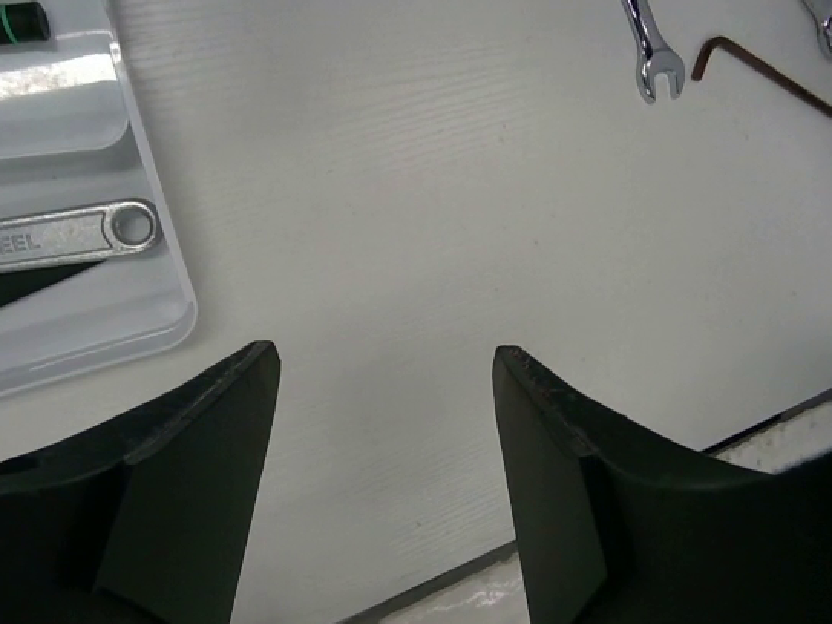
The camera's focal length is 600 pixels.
Input: Please say if the long hex key is on the left or right of the tool.
Output: right
Input: Which is closer, the screwdriver at (6,25) or the silver wrench at (112,229), to the gripper fingertips?
Output: the silver wrench
Input: What's the z-distance of the long hex key from the camera in centimetres?
Output: 39.5 cm
